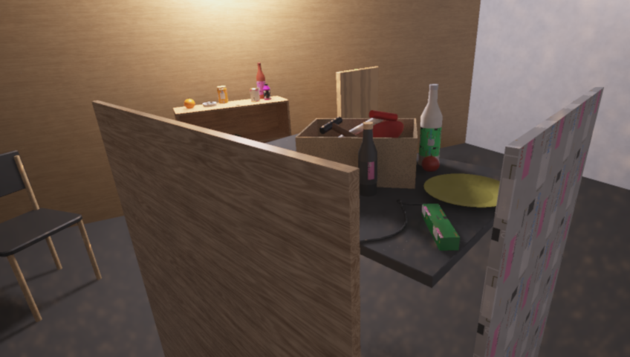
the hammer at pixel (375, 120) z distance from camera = 46.9 in
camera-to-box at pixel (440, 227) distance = 32.7 in
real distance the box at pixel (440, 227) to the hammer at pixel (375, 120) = 19.4 in
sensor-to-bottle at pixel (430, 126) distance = 49.7 in
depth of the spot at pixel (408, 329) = 68.1 in
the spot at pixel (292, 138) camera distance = 71.7 in
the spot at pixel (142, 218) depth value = 46.6 in
